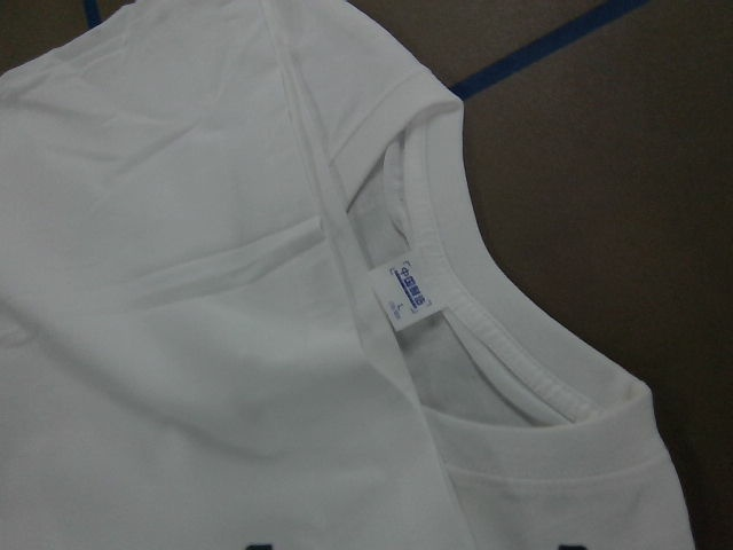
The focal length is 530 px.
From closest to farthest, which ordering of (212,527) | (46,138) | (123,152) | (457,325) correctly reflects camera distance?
(457,325)
(212,527)
(123,152)
(46,138)

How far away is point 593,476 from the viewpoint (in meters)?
0.197

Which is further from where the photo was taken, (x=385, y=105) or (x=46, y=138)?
(x=46, y=138)

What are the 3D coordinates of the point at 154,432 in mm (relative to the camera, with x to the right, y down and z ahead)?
(-108, 80, 267)

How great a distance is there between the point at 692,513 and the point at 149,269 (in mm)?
269

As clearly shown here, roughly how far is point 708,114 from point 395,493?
7.73 inches

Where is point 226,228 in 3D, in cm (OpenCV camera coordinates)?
(-7.4, -2.3, 27.6)

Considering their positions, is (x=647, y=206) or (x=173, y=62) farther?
(x=173, y=62)

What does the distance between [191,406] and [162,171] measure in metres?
0.132

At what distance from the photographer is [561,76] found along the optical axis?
0.231m

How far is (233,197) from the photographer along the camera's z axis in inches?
10.95

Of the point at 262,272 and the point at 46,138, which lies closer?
the point at 262,272

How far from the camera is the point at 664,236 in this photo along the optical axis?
0.674 feet

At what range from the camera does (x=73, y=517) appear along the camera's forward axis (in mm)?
275

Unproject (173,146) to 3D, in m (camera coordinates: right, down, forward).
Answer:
(-0.110, -0.072, 0.299)

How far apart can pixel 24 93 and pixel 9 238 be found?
10.2 cm

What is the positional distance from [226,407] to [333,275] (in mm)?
82

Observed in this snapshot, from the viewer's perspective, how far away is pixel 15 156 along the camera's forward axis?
34.5cm

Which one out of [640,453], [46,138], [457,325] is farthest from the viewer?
[46,138]

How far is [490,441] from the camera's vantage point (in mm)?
212

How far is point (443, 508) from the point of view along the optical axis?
0.686ft

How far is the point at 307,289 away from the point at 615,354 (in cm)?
13.5

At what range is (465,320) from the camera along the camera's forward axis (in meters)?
0.224
